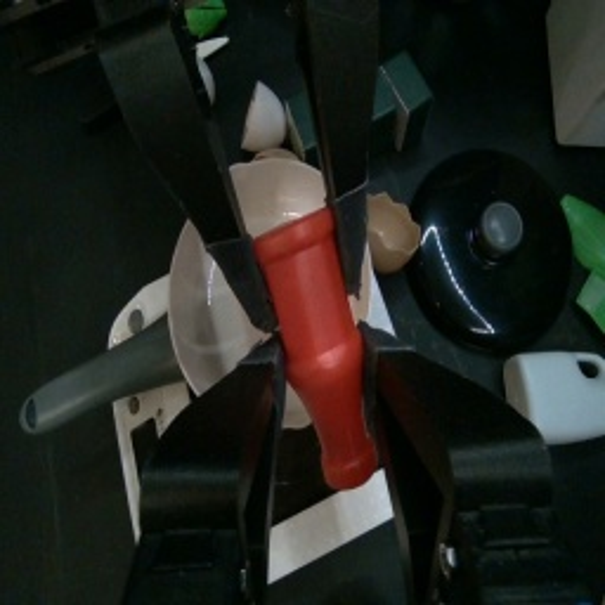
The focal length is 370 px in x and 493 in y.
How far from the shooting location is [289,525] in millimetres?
236

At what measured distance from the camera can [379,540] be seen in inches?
10.40

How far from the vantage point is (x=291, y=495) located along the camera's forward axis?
242 mm
